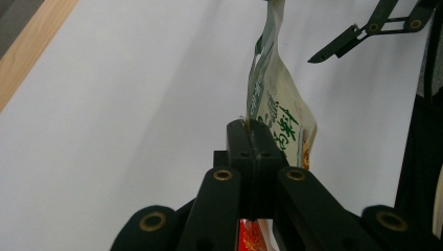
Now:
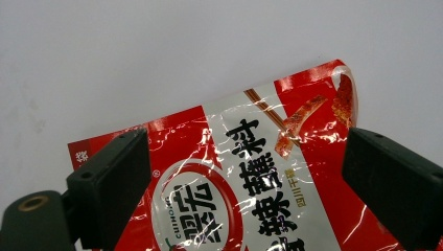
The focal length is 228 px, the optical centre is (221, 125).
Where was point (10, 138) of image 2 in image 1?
out of view
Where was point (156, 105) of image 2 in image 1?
out of view
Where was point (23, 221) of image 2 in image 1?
on the gripper
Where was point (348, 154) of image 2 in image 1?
on the gripper
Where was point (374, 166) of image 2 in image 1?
on the gripper
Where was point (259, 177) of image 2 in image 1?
out of view
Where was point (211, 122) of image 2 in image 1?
out of view
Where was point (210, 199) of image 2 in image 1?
out of view
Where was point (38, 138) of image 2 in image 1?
out of view
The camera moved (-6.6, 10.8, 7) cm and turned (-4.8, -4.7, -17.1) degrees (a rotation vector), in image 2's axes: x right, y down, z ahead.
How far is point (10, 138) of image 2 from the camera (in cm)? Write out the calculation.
In image 1: out of view, so can't triangulate
Depth ≈ 19.9 cm
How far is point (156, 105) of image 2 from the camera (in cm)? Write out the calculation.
In image 1: out of view, so can't triangulate
Depth ≈ 19.3 cm
